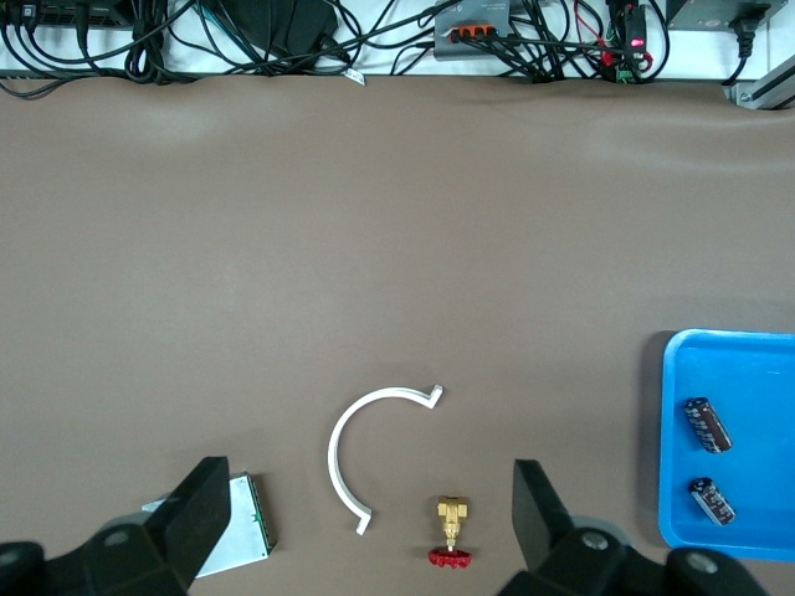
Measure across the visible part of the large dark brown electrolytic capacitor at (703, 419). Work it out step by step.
Real span ≈ 6.8 cm
Endpoints: (692, 399), (721, 452)
Apparent span = √((721 - 692)² + (452 - 399)²) = 60 px
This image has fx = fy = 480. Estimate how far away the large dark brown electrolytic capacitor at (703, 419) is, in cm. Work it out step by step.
Distance from the camera = focal length × real span / apparent span = 480 × 6.8 / 60 = 54.4 cm
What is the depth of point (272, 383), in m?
0.61
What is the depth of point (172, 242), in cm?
62.1
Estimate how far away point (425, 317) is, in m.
0.61
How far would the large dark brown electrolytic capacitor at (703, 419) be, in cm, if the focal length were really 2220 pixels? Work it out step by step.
Distance from the camera = focal length × real span / apparent span = 2220 × 6.8 / 60 = 251.6 cm
